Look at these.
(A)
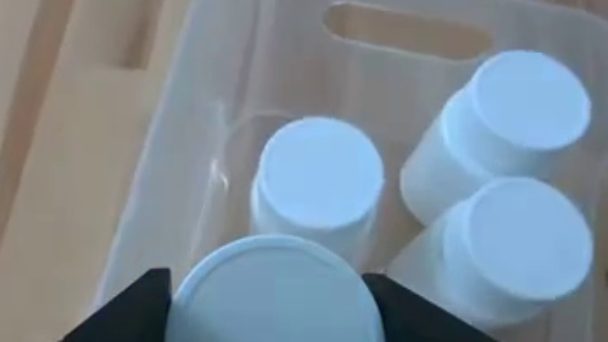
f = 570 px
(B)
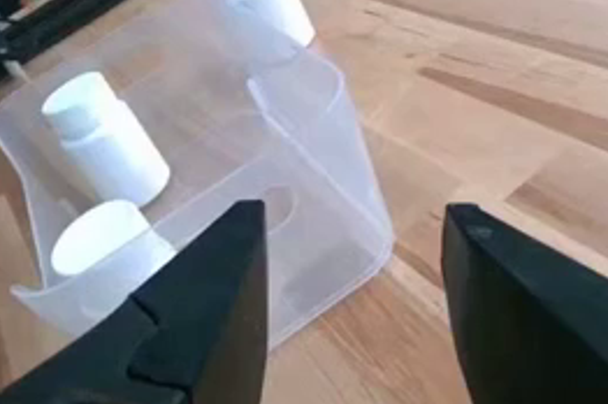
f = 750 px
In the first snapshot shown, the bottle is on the right.
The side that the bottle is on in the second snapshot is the left.
